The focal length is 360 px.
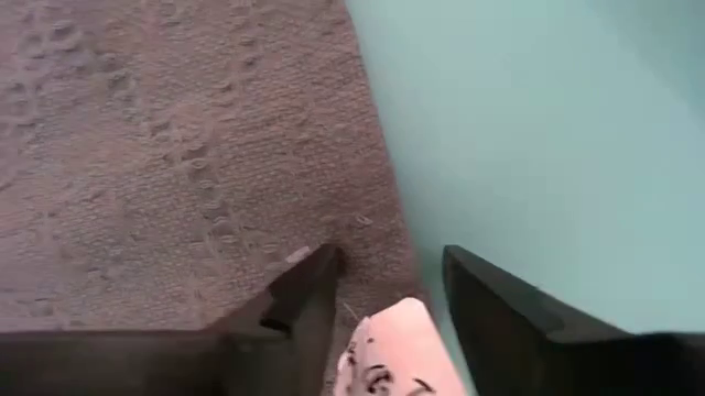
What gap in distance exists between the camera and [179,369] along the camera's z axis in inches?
1.35

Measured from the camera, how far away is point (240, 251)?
4.86 inches

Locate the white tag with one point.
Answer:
(396, 351)

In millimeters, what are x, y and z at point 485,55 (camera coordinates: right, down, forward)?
(47, -52, 127)

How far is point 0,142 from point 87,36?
0.050m

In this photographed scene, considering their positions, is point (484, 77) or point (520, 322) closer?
point (520, 322)

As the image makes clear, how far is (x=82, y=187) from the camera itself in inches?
4.99

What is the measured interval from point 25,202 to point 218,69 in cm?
8.7

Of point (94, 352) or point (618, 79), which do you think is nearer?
point (94, 352)

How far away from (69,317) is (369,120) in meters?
0.126

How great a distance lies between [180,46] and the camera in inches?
4.55

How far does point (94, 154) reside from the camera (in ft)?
0.418

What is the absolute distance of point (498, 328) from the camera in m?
0.072

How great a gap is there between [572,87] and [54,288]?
0.200 metres

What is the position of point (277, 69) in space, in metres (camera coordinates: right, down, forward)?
(-0.024, -0.042, 0.115)

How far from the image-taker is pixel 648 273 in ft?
0.403

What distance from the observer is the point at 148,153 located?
126 mm

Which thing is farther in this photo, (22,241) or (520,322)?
(22,241)
